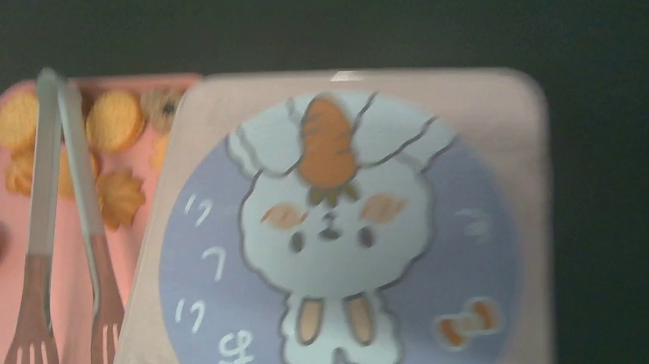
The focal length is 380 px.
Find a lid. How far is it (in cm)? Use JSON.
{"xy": [342, 280], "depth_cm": 16.7}
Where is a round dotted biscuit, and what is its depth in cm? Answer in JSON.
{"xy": [114, 125], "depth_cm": 28.0}
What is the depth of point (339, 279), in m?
0.167
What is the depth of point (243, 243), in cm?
17.9
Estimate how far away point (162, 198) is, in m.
0.190
